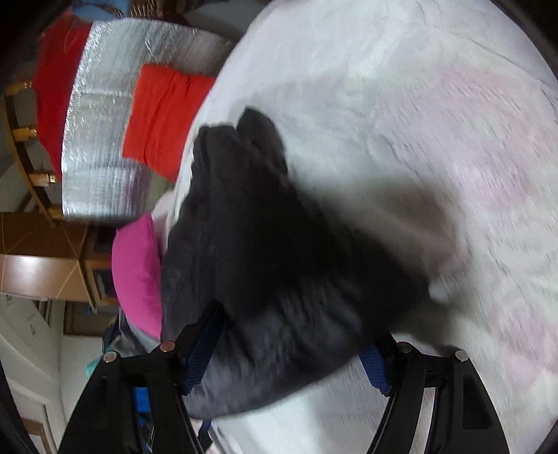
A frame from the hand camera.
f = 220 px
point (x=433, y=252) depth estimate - 0.095 m
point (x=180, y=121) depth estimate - 0.559 m
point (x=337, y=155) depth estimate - 0.153 m
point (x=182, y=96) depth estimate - 0.520 m
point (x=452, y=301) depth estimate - 0.084 m
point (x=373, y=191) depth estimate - 0.128 m
